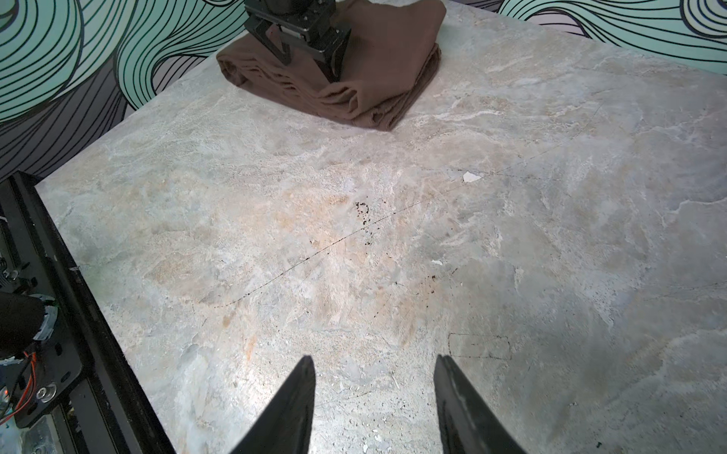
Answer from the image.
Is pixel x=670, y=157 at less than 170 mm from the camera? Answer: No
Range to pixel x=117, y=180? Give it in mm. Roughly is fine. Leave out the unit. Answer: 395
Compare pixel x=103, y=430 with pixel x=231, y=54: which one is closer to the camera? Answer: pixel x=103, y=430
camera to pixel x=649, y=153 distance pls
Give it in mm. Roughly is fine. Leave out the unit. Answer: 298
